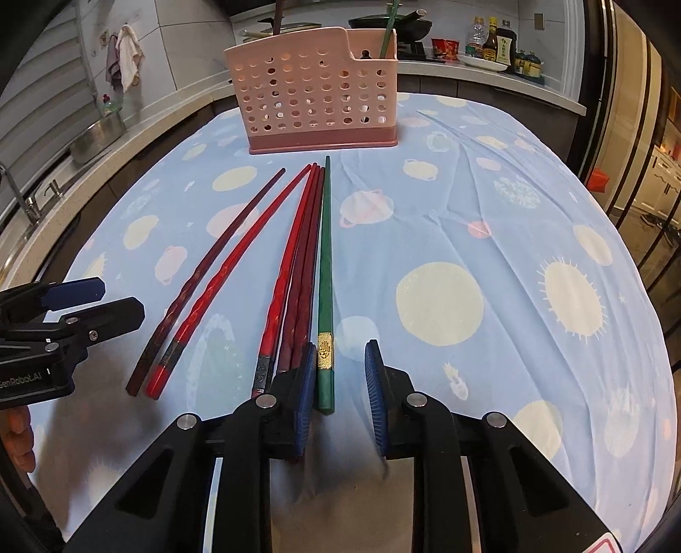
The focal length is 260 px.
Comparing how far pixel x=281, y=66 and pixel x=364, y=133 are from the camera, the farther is pixel x=364, y=133.
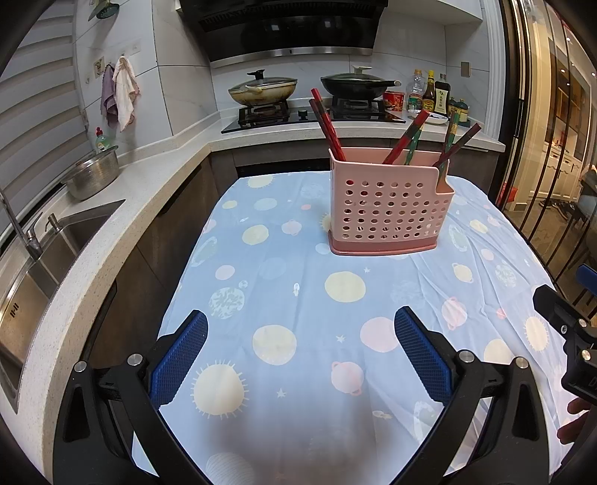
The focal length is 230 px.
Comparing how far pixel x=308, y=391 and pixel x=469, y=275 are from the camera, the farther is pixel x=469, y=275.
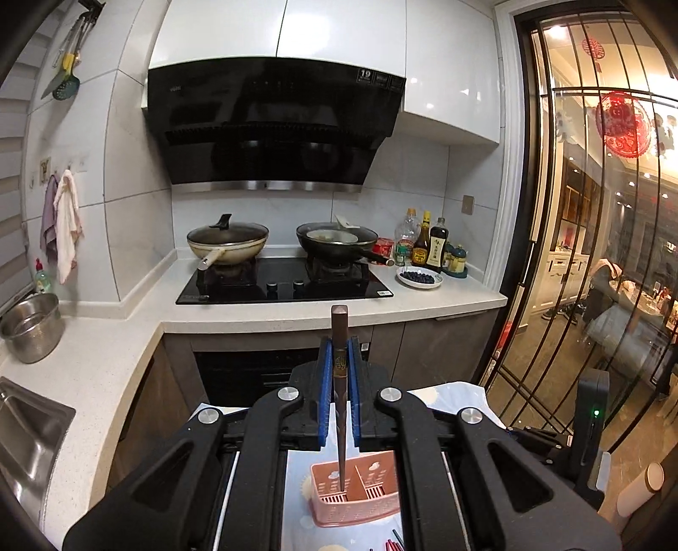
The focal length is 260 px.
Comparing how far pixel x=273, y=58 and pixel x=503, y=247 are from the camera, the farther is pixel x=503, y=247.
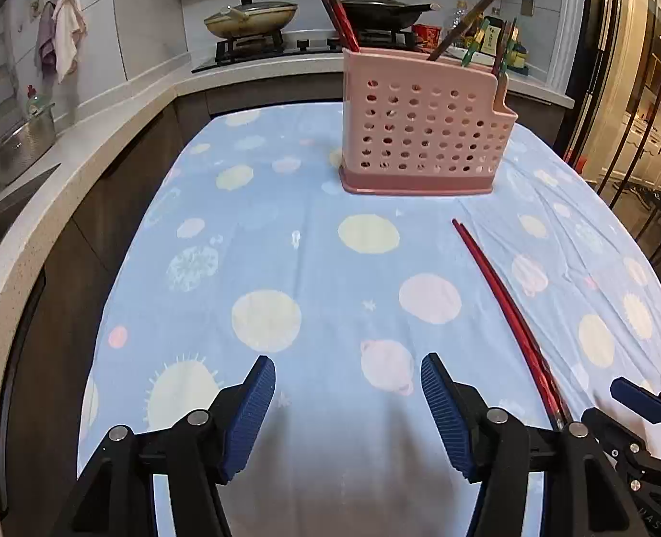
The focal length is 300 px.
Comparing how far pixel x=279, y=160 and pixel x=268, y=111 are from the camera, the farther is pixel x=268, y=111.
